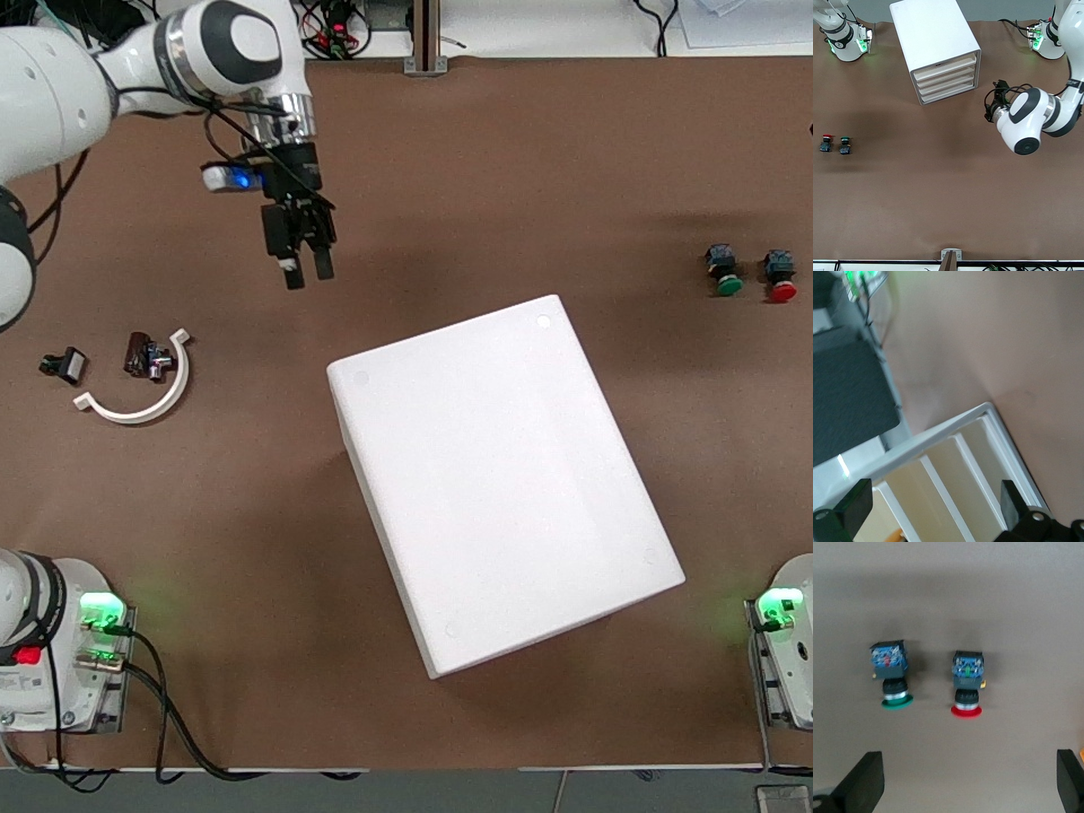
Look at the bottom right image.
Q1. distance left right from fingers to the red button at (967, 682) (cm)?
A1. It comes to 1.4 centimetres left.

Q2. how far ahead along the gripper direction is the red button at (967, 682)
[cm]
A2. 18.2 centimetres in the pointing direction.

